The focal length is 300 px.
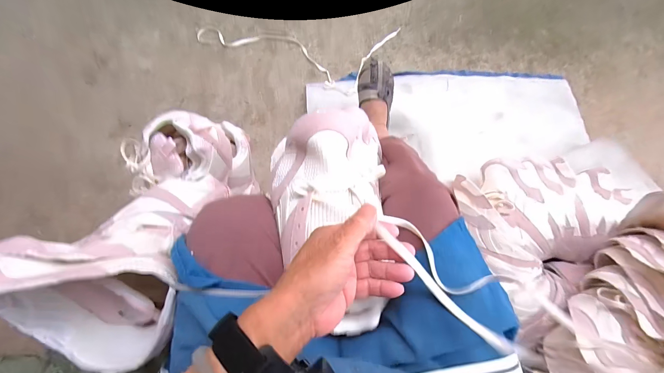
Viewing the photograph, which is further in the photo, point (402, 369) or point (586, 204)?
point (586, 204)

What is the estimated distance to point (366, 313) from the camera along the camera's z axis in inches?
12.63

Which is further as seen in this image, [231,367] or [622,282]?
[622,282]

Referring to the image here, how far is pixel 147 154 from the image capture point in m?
0.467

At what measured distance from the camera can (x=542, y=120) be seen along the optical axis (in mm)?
831

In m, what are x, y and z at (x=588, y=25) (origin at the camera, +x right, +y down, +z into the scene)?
(0.854, -0.537, 0.994)

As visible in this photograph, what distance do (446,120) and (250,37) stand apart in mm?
638

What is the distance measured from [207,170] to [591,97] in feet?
3.566

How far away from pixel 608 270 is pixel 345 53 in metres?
0.806

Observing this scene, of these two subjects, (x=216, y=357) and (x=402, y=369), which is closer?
(x=216, y=357)

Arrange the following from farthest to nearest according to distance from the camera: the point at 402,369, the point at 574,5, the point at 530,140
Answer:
the point at 574,5, the point at 530,140, the point at 402,369

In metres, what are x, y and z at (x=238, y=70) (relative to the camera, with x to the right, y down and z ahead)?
(-0.273, -0.338, 0.868)

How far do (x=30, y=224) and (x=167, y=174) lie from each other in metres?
0.641

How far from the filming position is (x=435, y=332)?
29.0 centimetres

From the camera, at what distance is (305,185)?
1.051ft

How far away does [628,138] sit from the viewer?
844 millimetres

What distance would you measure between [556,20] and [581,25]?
3.06 inches

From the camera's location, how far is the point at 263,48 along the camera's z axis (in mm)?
908

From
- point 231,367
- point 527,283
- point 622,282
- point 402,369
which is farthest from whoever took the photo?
point 527,283

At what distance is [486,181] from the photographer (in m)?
0.703

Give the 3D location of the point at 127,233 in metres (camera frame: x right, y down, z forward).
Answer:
(-0.245, 0.057, 0.359)

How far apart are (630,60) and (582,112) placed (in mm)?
317

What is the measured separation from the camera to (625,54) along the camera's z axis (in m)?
0.974
